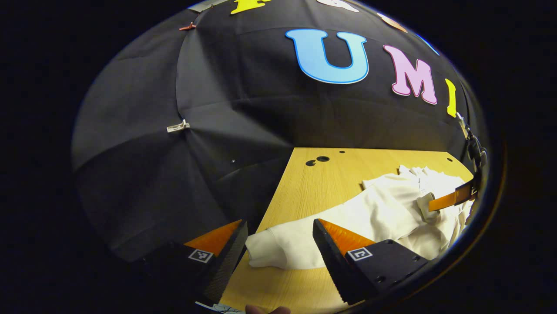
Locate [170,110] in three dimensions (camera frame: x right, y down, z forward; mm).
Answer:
(-388, -205, 361)

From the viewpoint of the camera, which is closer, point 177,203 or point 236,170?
point 177,203

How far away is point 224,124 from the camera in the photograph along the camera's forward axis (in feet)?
1.687

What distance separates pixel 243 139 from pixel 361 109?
52.1 cm

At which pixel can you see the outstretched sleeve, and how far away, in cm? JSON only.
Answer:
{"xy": [278, 249], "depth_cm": 18.1}

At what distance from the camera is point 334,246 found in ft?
0.253

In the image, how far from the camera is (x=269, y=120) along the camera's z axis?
0.567m

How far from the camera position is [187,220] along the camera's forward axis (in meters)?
0.393

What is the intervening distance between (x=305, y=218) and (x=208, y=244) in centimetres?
20.0

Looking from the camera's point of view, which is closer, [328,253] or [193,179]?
[328,253]

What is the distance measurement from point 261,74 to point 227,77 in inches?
5.62

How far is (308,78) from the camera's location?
43.0 cm

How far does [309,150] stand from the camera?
24.30 inches

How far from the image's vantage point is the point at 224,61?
1.302 feet

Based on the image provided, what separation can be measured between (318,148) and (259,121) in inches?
11.98

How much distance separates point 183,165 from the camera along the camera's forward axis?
42.7 cm

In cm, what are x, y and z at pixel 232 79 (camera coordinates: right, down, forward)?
(-18.2, -37.2, 45.1)
